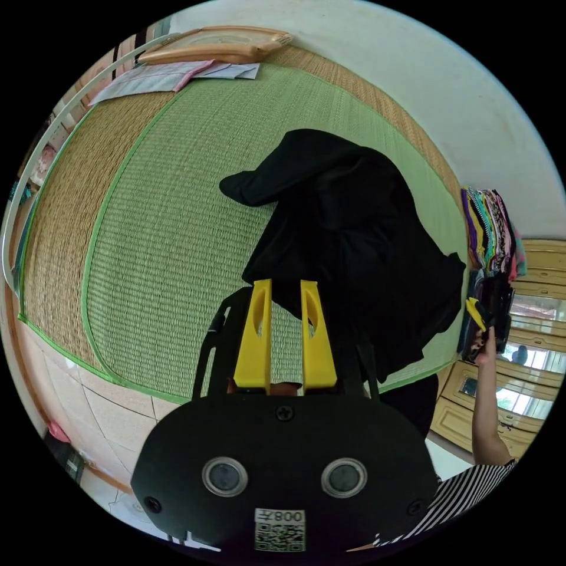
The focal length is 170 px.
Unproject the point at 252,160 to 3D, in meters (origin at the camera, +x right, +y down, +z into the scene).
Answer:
(-0.050, -0.186, 0.196)

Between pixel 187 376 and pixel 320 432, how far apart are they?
21.6 centimetres

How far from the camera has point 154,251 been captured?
0.165m

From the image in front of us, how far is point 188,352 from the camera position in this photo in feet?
0.606

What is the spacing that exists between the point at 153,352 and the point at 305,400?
0.726ft

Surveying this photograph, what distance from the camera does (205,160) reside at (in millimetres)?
175

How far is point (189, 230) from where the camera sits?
0.179 metres

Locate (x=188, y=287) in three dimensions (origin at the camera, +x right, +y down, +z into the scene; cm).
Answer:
(-11.9, -0.1, 18.3)

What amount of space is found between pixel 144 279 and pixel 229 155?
20.4 centimetres

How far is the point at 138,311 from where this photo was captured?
0.160m

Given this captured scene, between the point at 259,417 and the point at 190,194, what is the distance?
23.9 cm

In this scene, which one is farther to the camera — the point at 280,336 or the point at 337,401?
the point at 280,336

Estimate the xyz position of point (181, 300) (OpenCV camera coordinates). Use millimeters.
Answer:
(-128, 16, 181)

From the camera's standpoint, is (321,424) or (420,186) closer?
(321,424)

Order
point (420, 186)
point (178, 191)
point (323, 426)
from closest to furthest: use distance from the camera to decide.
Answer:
point (323, 426), point (178, 191), point (420, 186)

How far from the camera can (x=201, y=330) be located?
0.190 m

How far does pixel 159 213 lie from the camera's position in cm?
16.2

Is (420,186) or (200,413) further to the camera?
(420,186)

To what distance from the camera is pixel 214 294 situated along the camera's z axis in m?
0.195

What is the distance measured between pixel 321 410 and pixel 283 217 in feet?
0.670

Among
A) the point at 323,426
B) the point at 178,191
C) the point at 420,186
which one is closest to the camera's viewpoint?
the point at 323,426

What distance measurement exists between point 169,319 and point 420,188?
661mm

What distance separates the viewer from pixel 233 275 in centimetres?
20.2
